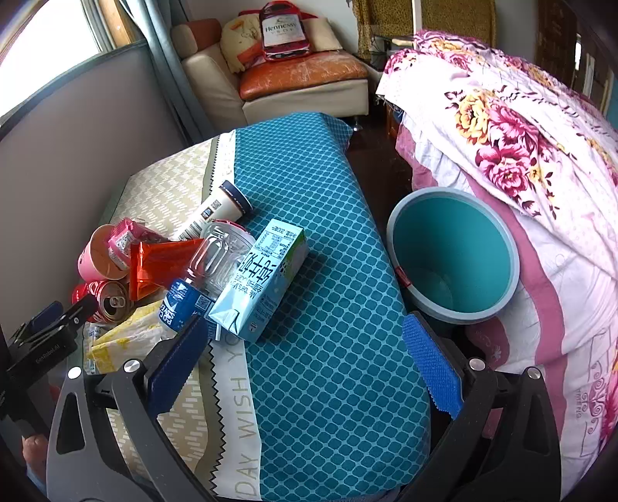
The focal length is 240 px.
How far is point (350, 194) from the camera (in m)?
0.312
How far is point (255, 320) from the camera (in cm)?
21.3
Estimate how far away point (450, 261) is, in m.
0.458
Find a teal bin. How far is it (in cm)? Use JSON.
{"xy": [456, 266], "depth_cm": 45.0}
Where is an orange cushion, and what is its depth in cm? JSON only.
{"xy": [301, 73], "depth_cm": 92.4}
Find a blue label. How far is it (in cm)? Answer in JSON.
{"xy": [183, 304], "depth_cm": 19.9}
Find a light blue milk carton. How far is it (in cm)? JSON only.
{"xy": [262, 281], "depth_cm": 21.2}
